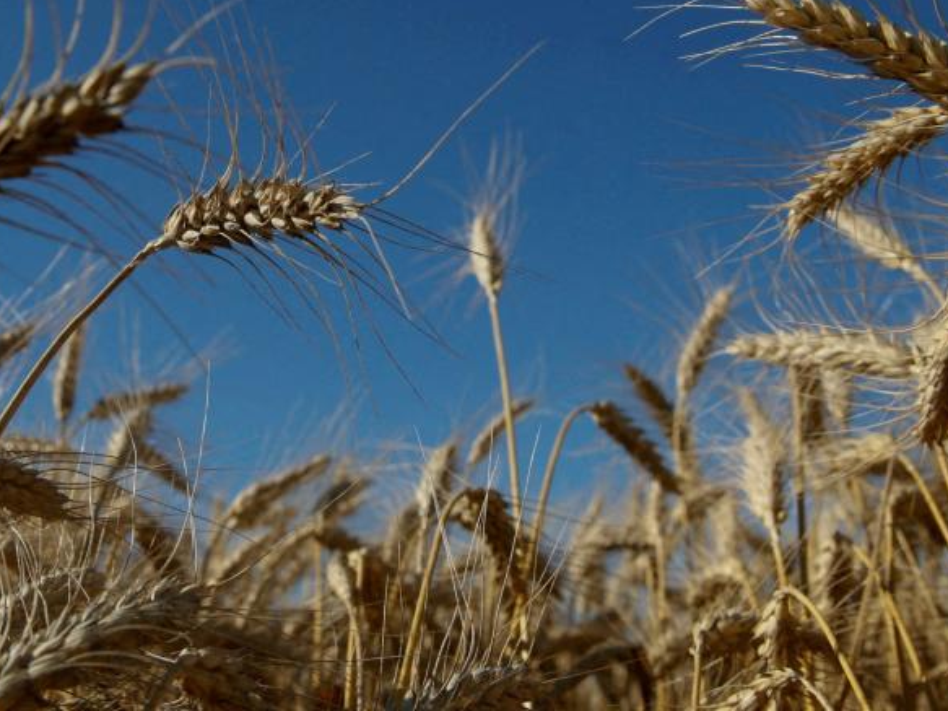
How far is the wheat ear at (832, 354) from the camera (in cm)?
100.8
